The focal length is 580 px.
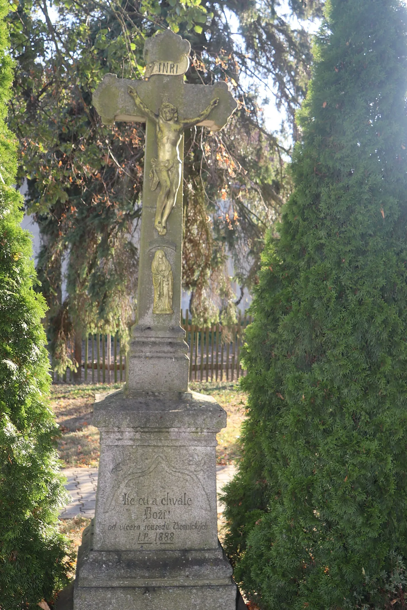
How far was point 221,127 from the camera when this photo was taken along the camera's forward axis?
12.8ft

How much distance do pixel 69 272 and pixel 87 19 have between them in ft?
16.7

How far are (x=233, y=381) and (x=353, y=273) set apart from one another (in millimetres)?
11804

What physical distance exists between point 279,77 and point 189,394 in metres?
7.81

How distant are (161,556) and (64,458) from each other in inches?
189

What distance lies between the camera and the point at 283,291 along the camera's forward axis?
11.8 ft

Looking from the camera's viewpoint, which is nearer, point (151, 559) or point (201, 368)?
point (151, 559)

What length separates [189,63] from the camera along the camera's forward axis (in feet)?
13.2

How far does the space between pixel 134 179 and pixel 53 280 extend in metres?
2.53

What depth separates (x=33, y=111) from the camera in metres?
7.07

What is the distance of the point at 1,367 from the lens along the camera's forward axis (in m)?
3.20

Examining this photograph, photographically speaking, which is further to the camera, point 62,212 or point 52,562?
point 62,212

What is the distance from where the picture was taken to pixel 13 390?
3.26 meters

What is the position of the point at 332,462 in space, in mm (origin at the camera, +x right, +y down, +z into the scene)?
(702, 863, 3201)

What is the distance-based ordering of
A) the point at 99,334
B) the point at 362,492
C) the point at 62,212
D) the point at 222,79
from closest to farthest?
the point at 362,492 < the point at 222,79 < the point at 62,212 < the point at 99,334

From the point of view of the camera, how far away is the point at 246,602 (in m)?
4.13

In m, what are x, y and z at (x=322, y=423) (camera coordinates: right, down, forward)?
(0.68, 0.67, 3.32)

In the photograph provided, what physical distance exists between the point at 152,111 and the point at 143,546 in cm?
266

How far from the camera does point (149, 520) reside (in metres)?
3.40

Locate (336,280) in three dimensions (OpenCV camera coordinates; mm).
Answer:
(764, -138, 3368)

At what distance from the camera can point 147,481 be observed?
3.39 metres

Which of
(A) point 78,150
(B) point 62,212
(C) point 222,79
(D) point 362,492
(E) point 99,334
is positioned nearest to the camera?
(D) point 362,492
